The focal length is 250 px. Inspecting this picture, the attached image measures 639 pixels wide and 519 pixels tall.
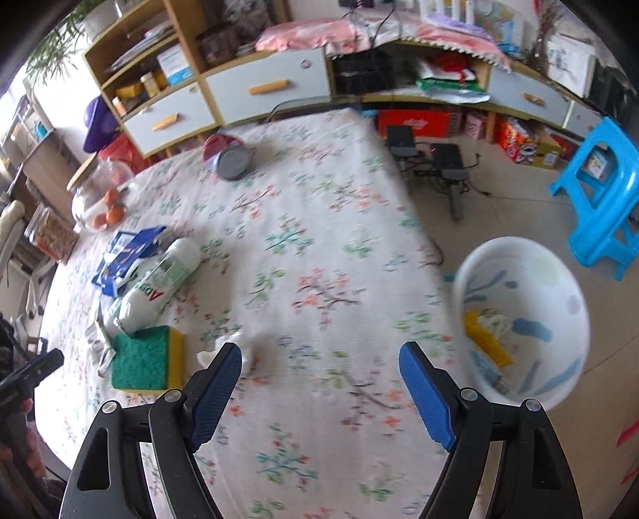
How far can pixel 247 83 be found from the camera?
539 millimetres

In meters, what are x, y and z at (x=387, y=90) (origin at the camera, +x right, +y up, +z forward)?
(0.214, 0.613, 0.595)

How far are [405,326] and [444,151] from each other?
23.47 inches

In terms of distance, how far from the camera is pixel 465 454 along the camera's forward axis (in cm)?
4.5

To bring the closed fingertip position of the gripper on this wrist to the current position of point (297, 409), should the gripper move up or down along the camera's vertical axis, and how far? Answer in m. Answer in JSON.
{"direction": "down", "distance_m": 0.058}

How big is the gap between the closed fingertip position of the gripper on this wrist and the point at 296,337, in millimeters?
64

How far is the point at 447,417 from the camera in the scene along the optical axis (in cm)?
6.2

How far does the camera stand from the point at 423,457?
130mm

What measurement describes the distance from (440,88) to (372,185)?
663mm

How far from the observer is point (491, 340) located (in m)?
0.285

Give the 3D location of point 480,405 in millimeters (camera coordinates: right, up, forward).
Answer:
(54, -42, 63)

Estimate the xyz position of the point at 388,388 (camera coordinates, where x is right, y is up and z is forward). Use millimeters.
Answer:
(48, -77, 160)

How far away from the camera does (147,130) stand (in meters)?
0.611

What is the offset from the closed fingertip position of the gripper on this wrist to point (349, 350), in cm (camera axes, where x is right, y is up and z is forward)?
(2.0, -1.5, 4.9)

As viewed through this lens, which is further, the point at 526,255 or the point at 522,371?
the point at 522,371

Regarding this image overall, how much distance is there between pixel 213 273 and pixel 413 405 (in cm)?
21.6

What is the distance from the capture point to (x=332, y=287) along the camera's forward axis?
8.07 inches

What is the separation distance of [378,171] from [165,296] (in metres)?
0.265

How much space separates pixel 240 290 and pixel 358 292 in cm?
10.6

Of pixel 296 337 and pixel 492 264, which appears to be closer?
pixel 296 337

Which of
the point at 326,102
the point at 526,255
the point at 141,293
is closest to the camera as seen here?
the point at 141,293

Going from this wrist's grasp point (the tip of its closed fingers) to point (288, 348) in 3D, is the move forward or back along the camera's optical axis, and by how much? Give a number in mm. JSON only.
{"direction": "forward", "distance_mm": 58}

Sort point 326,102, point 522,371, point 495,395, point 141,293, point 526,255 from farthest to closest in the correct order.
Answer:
point 326,102
point 522,371
point 526,255
point 141,293
point 495,395

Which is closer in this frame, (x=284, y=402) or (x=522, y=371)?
(x=284, y=402)

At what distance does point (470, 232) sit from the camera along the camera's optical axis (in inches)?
22.40

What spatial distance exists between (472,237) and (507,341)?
1.175 ft

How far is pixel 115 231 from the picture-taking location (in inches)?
11.98
